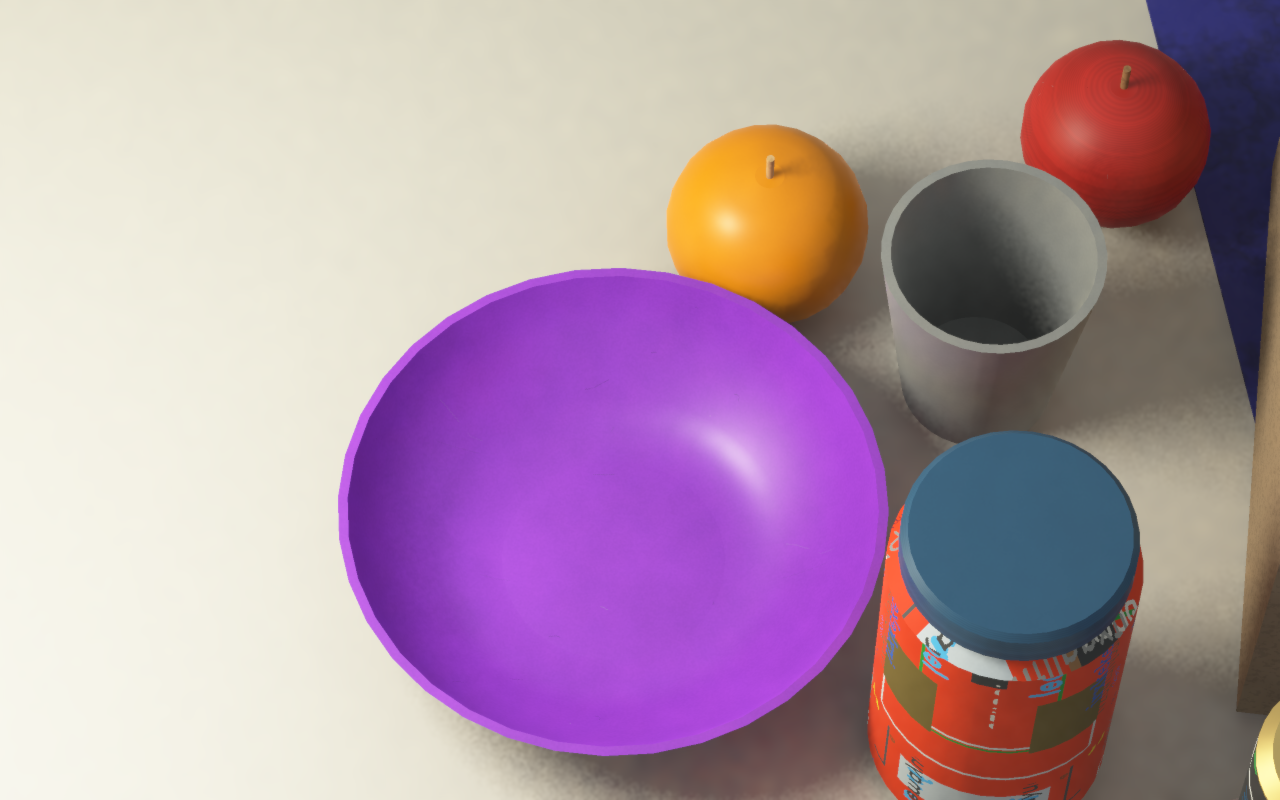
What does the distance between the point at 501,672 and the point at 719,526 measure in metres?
0.09

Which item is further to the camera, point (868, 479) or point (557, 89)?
point (557, 89)

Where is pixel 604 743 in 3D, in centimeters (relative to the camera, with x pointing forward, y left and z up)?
(127.6, 1.1, -10.3)

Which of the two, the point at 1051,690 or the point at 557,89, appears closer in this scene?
the point at 1051,690

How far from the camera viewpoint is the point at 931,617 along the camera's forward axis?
118.6 cm

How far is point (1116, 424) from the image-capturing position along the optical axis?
4.470 feet

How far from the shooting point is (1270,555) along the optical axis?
125.6 centimetres

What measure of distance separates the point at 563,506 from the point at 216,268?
0.477 ft

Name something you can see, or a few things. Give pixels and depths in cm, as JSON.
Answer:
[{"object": "jar", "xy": [1004, 622], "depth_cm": 117.5}]

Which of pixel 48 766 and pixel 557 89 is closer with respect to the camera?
pixel 48 766

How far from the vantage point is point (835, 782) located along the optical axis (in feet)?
4.27

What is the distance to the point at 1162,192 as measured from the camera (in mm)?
1362

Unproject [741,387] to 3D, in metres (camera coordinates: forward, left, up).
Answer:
(1.346, -0.032, 0.004)

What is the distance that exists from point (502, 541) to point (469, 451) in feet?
0.10

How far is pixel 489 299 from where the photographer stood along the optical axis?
1.34 m

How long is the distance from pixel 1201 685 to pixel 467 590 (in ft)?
0.75

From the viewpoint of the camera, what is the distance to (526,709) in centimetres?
129.5

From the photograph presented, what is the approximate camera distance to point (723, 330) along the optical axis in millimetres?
1343
